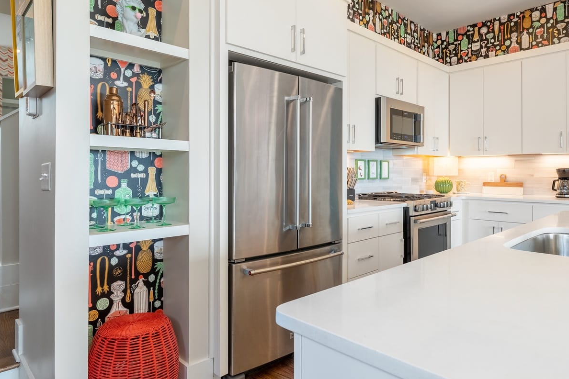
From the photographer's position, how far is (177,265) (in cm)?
223

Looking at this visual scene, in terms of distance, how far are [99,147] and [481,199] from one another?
3553mm

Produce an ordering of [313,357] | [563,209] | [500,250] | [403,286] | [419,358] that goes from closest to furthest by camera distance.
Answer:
[419,358] < [313,357] < [403,286] < [500,250] < [563,209]

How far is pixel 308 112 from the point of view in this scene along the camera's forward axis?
97.3 inches

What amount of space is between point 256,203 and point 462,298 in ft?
5.02

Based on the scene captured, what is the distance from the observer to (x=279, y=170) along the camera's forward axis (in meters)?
2.38

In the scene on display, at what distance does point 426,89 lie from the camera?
4191 millimetres

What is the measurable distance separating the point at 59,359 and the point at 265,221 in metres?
1.10

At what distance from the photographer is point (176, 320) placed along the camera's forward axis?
225 centimetres

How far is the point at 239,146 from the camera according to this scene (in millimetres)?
2201

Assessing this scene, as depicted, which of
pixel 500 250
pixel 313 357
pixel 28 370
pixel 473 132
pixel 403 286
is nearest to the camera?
pixel 313 357

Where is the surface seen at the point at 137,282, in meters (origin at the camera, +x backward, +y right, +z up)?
(-2.33, -0.79, -0.50)

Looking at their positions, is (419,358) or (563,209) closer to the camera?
(419,358)

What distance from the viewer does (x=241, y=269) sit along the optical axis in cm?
223

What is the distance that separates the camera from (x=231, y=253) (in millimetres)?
2225

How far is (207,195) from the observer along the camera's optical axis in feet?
7.17

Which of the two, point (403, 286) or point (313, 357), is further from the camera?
point (403, 286)

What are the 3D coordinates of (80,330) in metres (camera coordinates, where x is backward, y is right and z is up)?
(-1.82, -0.85, -0.59)

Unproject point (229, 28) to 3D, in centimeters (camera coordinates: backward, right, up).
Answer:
(-216, -29, 85)

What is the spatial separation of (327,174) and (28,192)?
1.64 metres

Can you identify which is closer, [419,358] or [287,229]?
[419,358]

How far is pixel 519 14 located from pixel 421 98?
1.43 meters

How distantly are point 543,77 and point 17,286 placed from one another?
16.0ft
